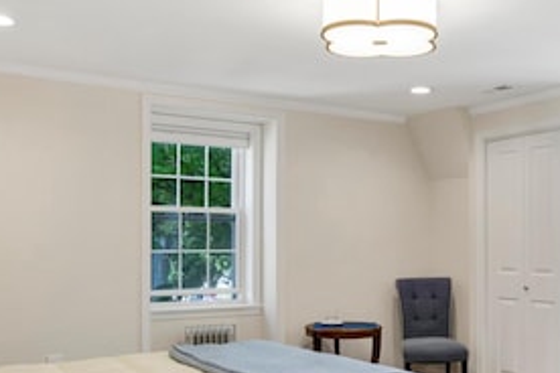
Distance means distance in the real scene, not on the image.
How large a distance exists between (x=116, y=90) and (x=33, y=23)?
119 cm

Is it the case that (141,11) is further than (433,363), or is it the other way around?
(433,363)

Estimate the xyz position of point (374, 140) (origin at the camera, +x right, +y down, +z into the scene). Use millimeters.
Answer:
(791, -371, 5897)

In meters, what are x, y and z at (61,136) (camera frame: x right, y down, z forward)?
(-1.36, -0.30, 4.69)

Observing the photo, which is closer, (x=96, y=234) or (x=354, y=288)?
(x=96, y=234)

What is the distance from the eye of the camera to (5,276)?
175 inches

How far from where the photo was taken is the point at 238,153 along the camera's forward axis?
5.53 meters

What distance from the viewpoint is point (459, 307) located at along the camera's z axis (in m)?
5.77

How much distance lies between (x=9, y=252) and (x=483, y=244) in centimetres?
343

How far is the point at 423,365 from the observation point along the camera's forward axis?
584 cm

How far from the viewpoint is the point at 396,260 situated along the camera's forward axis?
593 centimetres

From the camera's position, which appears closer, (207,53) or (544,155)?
(207,53)

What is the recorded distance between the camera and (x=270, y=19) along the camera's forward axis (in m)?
3.51

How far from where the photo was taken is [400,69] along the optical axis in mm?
4470

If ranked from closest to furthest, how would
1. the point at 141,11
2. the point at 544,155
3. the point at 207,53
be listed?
the point at 141,11 → the point at 207,53 → the point at 544,155

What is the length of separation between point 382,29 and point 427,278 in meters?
3.39

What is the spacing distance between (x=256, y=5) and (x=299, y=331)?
2826 millimetres

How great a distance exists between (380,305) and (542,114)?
2.00 metres

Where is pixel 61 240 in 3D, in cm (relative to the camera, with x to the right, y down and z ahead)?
(-136, 35, 463)

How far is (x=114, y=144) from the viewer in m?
4.85

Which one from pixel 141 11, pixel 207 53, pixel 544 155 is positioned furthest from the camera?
pixel 544 155

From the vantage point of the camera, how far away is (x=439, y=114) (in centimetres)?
573

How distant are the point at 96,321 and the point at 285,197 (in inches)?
63.9
